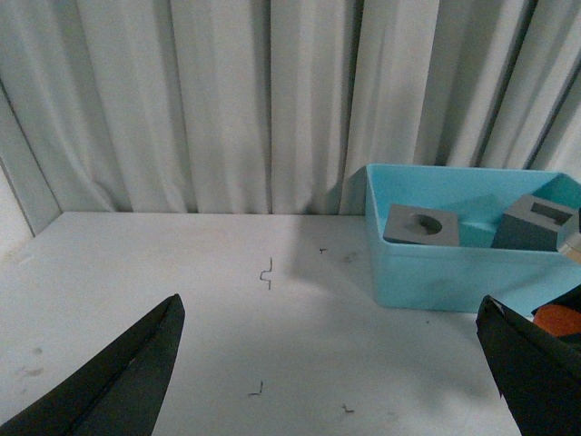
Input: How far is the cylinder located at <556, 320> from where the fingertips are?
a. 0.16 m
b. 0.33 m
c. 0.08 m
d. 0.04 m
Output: b
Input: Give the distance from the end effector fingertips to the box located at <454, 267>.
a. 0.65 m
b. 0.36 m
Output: b
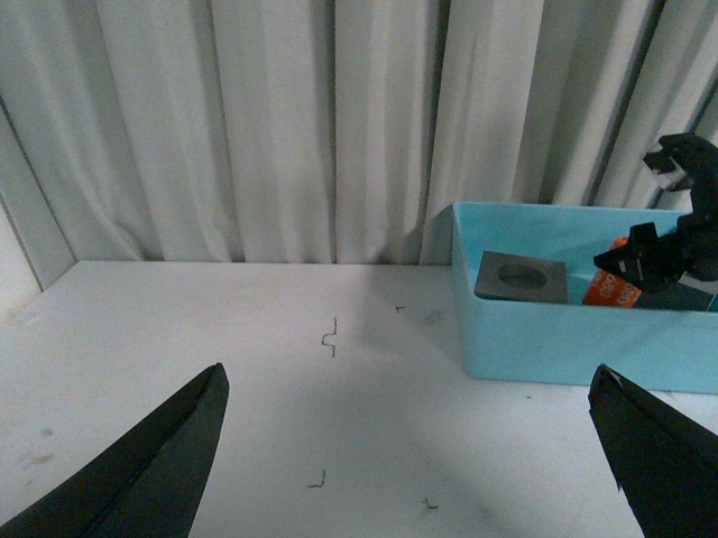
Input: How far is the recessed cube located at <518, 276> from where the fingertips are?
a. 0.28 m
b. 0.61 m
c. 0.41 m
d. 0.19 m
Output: c
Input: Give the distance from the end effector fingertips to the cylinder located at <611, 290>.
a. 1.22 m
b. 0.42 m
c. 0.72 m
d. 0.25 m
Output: b
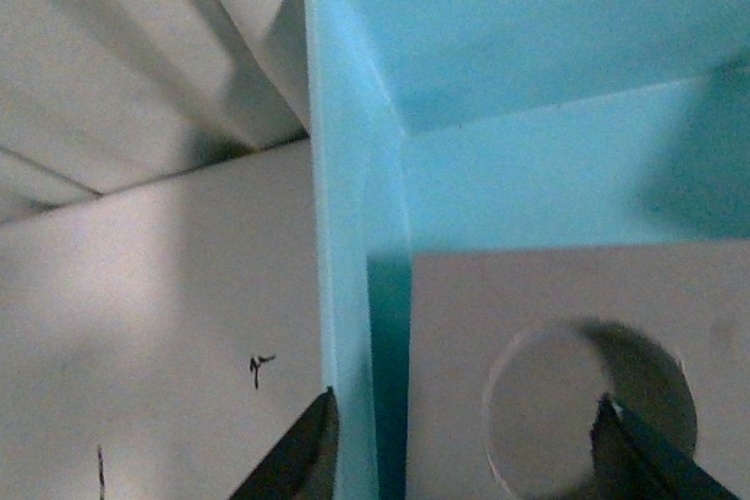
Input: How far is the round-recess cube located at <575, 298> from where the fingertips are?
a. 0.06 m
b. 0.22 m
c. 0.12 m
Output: a
